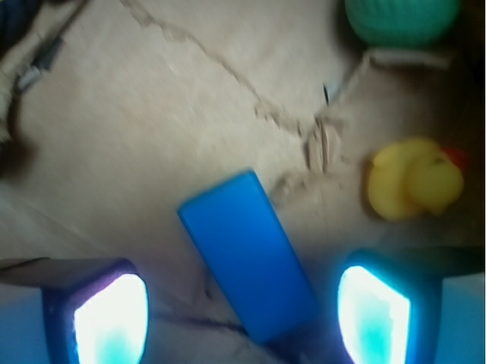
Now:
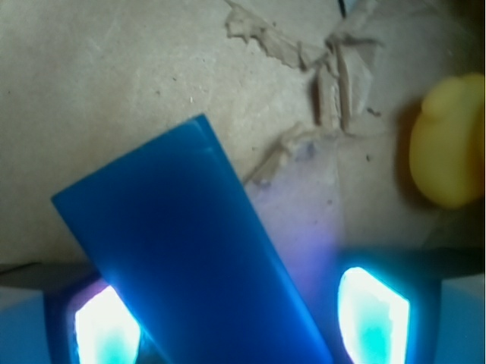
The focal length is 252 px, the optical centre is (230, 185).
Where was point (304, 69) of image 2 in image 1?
[301, 135]
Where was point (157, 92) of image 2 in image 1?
[213, 148]
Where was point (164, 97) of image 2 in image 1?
[217, 151]
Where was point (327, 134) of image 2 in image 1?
[314, 174]
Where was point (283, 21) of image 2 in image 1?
[289, 107]
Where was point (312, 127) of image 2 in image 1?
[305, 169]
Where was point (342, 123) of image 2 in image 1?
[323, 167]
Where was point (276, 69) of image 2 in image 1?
[283, 135]
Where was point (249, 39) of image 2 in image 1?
[268, 117]
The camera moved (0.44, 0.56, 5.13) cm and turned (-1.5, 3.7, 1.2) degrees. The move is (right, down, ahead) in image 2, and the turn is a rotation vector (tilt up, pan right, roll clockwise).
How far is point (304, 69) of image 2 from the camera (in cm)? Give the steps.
Match in image 1: (301, 135)
Lens distortion: small
With the camera's turn undone = (301, 135) rotated by (1.5, -3.7, -1.2) degrees = (283, 128)
Shift in y = 128 - 69 = 59 px
Pixels from centre = 128 - 185 = -57 px
Depth = (focal length · move down - pixels from centre · move ahead) / shift = (252 · 0.56 - (-57) · 5.13) / 59 = (141.12 - (-292.41)) / 59 = 433.53 / 59 = 7.3 cm
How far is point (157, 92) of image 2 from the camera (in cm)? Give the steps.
Match in image 1: (213, 148)
Lens distortion: small
With the camera's turn undone = (213, 148) rotated by (1.5, -3.7, -1.2) degrees = (196, 142)
Shift in y = 142 - 92 = 50 px
Pixels from centre = 142 - 185 = -43 px
Depth = (focal length · move down - pixels from centre · move ahead) / shift = (252 · 0.56 - (-43) · 5.13) / 50 = (141.12 - (-220.59)) / 50 = 361.71 / 50 = 7.2 cm
